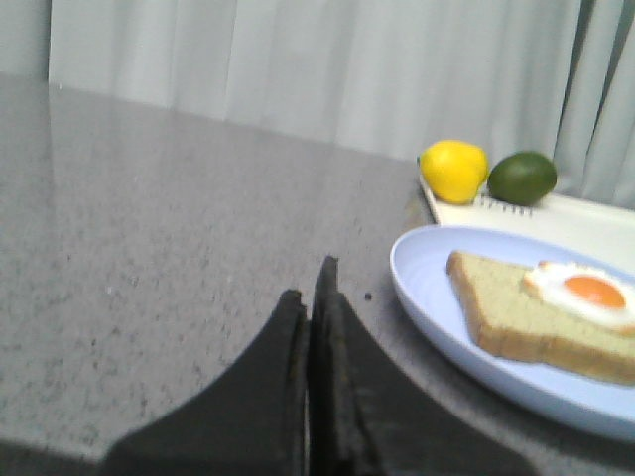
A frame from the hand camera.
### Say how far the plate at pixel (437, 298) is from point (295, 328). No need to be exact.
About 27 centimetres

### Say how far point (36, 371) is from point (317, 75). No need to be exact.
About 60 centimetres

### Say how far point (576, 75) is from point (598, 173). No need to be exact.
About 16 centimetres

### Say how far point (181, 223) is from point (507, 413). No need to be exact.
About 27 centimetres

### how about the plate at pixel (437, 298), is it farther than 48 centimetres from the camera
No

